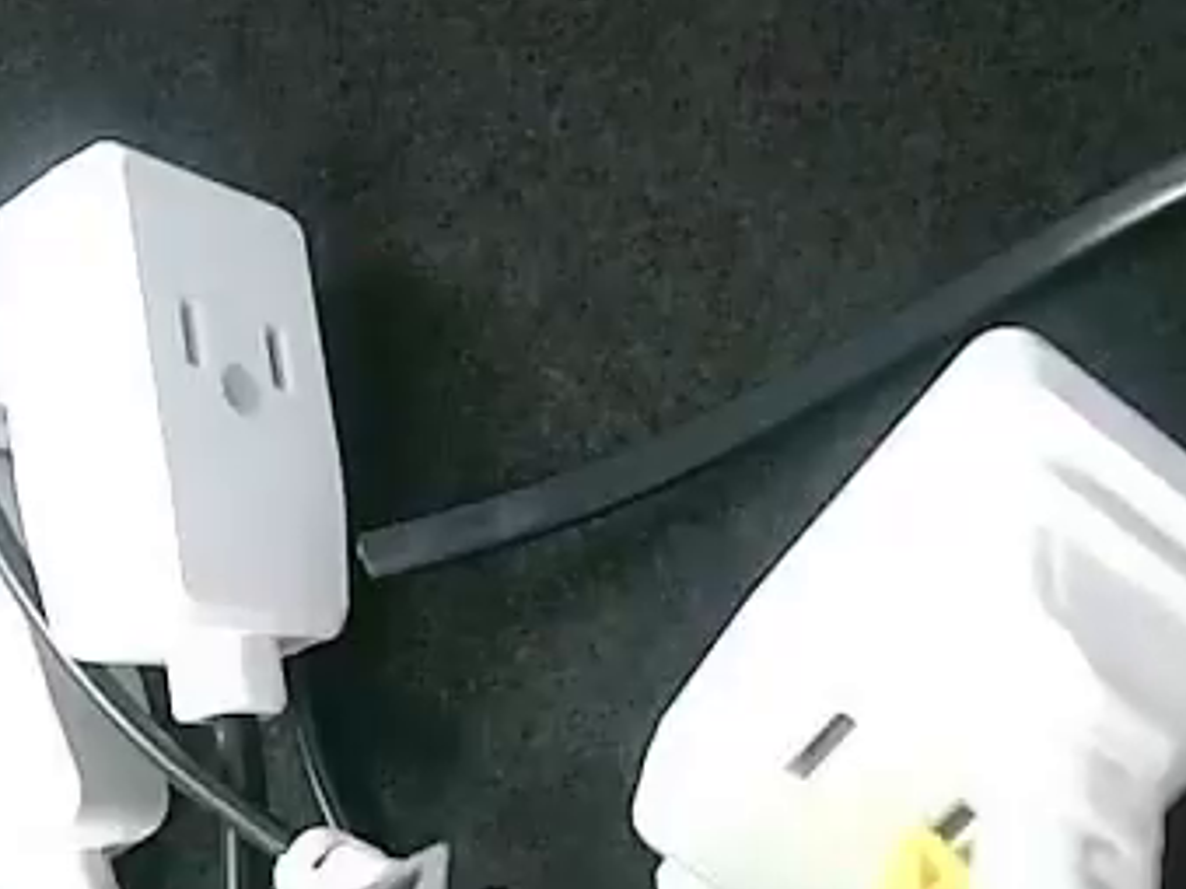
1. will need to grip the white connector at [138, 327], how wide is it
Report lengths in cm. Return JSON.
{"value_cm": 3.1}
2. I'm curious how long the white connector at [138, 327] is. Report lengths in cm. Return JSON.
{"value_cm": 5.6}
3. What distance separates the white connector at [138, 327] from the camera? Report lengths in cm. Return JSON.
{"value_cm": 14.9}
